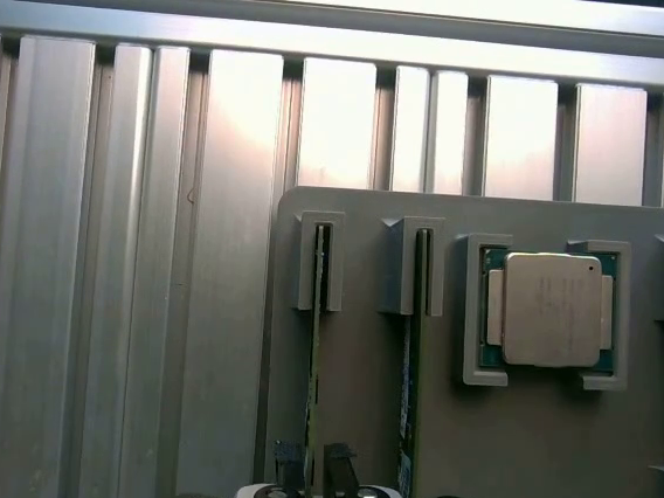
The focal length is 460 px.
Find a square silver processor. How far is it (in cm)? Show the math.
Pixel: (552, 289)
Edges: (550, 366), (553, 254)
Apparent size = sqrt((553 - 550)^2 + (366 - 254)^2) = 112 px
Actual size ≈ 4.2 cm
Distance from the camera = focal length * actual size / apparent size = 460 * 4.2 / 112 = 17.2 cm
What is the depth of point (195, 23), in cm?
19.4
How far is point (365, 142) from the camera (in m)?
0.19
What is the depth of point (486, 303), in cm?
17.5
